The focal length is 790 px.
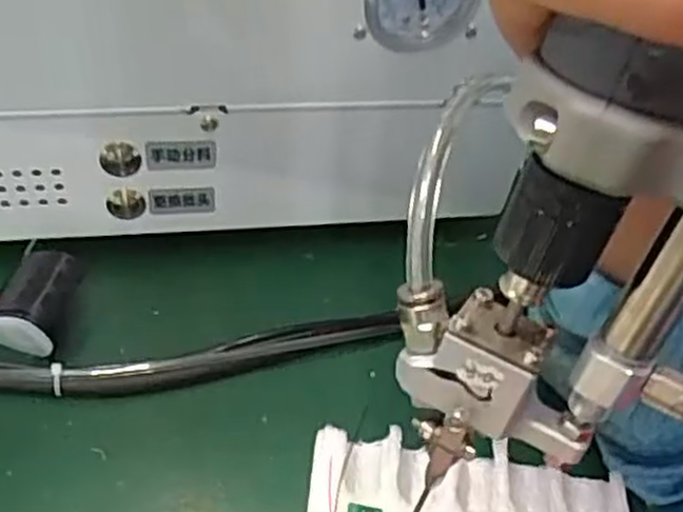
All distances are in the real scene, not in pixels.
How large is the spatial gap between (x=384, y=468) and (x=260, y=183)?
14.4 centimetres

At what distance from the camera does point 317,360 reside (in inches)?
13.80

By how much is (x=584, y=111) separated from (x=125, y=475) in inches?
8.99

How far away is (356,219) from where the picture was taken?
0.40 meters

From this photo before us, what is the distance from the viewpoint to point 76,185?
348mm

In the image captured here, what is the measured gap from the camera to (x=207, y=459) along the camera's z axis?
0.31m

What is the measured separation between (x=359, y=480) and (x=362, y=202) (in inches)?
5.71

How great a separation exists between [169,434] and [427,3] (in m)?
0.20

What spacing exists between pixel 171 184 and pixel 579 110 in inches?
9.57

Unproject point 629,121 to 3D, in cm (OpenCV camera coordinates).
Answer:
(4.9, -2.2, 14.2)

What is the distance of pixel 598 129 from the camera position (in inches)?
5.62

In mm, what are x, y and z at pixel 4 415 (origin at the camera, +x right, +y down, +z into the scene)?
(-140, 66, 313)

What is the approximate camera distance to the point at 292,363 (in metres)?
0.35

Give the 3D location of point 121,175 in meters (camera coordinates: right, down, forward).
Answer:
(-0.097, -0.033, 0.349)

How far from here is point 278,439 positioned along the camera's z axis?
1.050ft

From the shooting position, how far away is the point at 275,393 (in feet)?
1.10

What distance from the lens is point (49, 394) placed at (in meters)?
0.32
